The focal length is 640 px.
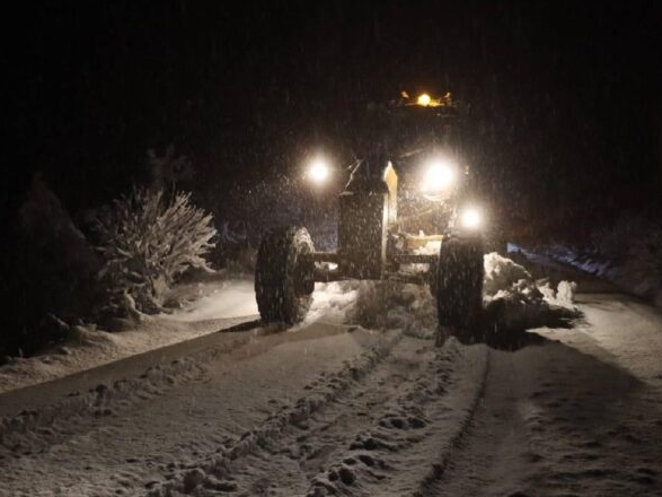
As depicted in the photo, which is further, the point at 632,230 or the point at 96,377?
the point at 632,230

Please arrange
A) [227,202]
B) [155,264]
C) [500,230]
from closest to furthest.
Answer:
[155,264] → [500,230] → [227,202]

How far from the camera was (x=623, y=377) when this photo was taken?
6.54 m

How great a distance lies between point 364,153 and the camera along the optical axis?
10.4 metres

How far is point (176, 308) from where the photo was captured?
11.4 meters

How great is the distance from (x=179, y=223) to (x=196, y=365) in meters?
5.29

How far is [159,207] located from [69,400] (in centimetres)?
651

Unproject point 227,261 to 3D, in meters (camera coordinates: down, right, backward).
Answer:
(0.37, -2.94, -17.82)

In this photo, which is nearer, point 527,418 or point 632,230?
point 527,418

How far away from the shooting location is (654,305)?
41.3ft

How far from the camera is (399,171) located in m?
10.5

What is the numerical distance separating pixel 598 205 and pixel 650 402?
37276 millimetres

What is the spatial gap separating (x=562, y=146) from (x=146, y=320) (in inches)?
1905

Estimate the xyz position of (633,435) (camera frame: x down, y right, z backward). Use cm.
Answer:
(139, 224, -489)

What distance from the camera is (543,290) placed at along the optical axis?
439 inches

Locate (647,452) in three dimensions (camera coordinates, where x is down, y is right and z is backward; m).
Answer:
(1.41, 2.19, -4.57)

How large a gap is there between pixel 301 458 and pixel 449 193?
6872 millimetres

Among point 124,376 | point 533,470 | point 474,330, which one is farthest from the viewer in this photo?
point 474,330

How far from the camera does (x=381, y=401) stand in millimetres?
5667

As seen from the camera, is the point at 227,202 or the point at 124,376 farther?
the point at 227,202

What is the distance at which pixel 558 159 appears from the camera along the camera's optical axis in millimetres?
50654

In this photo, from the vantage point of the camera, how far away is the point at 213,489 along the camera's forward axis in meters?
3.89

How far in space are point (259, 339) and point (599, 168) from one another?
43.0 m
